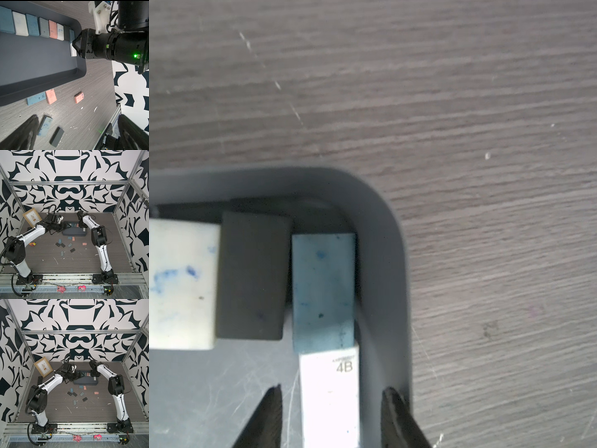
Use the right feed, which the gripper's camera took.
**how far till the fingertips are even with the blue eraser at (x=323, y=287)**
approx. 2.7 cm

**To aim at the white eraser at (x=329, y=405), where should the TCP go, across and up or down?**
left by 0.5 cm, down by 2.0 cm

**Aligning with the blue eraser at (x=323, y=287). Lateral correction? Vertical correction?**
left by 0.7 cm, up by 2.4 cm

